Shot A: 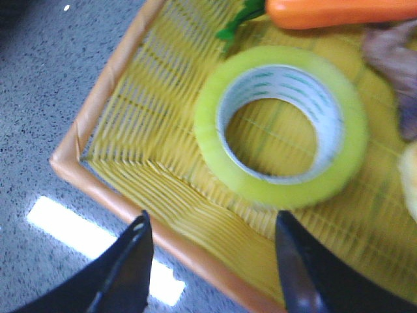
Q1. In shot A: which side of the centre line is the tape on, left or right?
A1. right

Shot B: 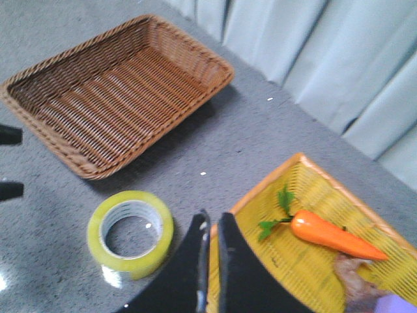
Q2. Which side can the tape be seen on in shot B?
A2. left

